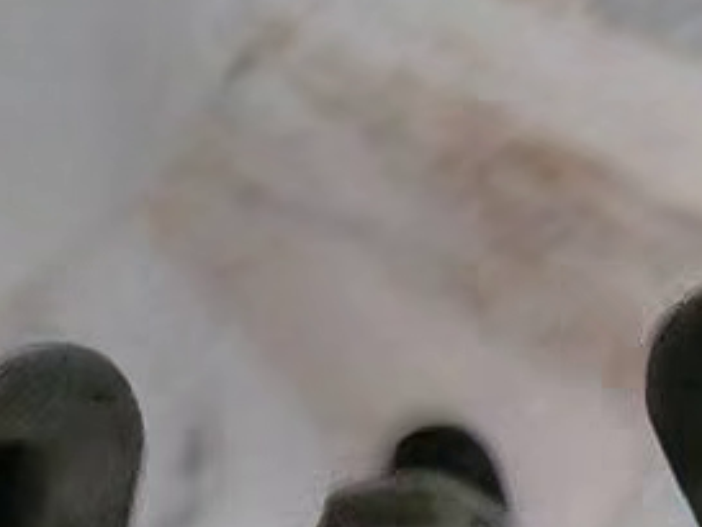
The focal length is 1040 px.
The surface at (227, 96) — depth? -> I'd say 0.65 m.
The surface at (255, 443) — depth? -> I'd say 0.62 m.
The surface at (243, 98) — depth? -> I'd say 0.65 m.
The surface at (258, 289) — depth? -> I'd say 0.63 m.
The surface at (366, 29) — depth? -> I'd say 0.64 m.
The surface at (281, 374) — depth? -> I'd say 0.62 m.
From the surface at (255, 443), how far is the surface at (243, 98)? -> About 0.21 m.
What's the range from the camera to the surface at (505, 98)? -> About 0.62 m from the camera.
